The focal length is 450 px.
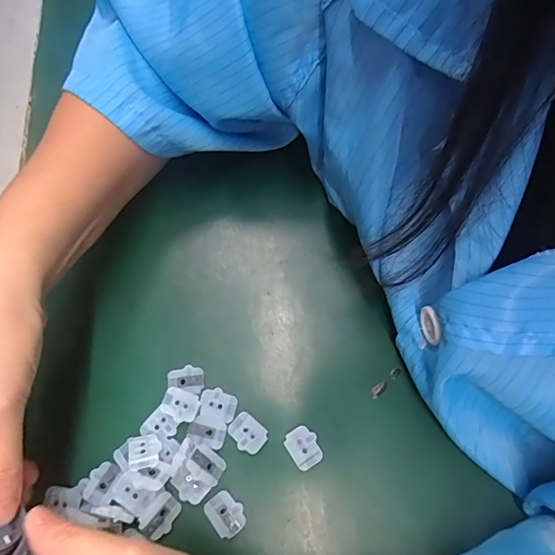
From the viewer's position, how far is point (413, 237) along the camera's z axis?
23.4 cm

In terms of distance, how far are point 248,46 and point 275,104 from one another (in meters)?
0.035

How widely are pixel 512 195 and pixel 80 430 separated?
0.259 metres

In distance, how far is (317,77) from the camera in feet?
0.826

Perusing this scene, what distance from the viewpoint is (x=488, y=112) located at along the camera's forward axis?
184mm

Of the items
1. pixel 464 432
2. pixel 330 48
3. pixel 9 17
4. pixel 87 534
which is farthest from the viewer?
pixel 9 17

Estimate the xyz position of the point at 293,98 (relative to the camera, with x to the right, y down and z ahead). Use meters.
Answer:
(0.009, -0.101, 0.255)

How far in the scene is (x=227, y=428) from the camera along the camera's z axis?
26.0 cm

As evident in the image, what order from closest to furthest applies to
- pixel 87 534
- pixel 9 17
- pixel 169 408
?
pixel 87 534 < pixel 169 408 < pixel 9 17

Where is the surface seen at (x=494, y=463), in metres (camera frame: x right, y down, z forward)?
(0.115, 0.098, 0.239)

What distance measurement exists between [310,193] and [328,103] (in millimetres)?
92

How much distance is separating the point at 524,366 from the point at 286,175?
19.9 cm

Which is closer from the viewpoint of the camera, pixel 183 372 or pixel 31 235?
pixel 31 235

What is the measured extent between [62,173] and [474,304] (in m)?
0.212

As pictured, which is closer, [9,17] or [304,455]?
[304,455]

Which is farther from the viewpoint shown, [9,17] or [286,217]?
[9,17]

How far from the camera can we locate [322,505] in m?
0.258

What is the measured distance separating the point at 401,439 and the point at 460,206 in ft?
0.469

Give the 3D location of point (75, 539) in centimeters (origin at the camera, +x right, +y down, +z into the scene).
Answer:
(-8.3, 10.8, 18.7)

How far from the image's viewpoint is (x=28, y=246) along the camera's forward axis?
21.1 cm

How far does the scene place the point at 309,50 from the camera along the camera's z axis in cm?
24.2

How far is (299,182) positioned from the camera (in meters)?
0.322

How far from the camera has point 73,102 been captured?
254mm
